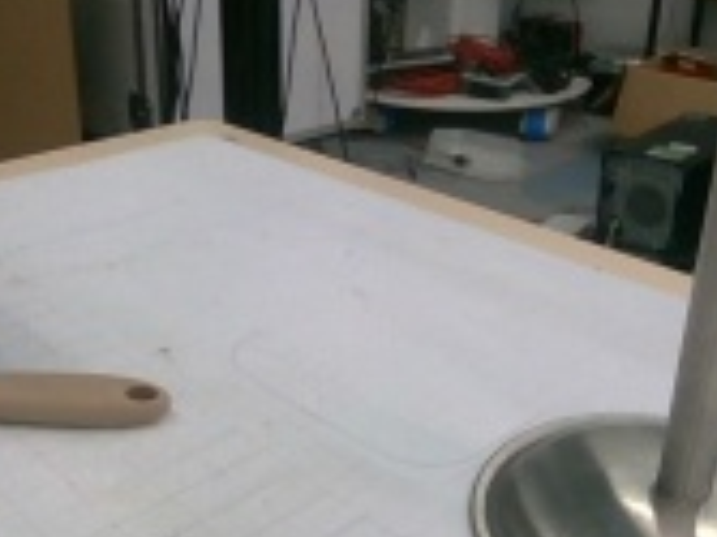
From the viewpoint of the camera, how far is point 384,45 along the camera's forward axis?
3465 mm

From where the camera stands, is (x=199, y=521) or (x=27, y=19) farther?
(x=27, y=19)

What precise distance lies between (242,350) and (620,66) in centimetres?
327.7

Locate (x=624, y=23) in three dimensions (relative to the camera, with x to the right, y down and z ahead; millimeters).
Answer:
(1045, -966, 3748)

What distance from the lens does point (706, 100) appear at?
8.576 feet

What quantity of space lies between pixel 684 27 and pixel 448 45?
35.90 inches

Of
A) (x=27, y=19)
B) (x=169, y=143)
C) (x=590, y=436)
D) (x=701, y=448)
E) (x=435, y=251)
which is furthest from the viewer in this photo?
(x=27, y=19)

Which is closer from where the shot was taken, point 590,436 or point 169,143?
point 590,436

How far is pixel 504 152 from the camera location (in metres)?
3.068

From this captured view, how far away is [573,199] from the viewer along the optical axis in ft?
8.757

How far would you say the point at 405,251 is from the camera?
586 millimetres

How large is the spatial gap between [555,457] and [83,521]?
185 mm

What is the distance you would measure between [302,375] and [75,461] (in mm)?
116

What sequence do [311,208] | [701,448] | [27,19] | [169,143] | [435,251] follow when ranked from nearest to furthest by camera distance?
[701,448] → [435,251] → [311,208] → [169,143] → [27,19]

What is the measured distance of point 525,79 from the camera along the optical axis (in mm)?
3283

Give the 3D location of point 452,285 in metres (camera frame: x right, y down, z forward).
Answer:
(0.053, 0.010, 0.538)

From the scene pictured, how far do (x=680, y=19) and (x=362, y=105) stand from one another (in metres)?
1.308

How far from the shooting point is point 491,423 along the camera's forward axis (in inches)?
16.11

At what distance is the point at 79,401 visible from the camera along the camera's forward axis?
15.41 inches

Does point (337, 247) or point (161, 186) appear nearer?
point (337, 247)

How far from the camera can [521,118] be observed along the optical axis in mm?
3145

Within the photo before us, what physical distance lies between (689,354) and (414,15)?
10.944 ft

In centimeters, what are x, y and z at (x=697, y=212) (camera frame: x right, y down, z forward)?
(64.0, -10.5, 180.3)
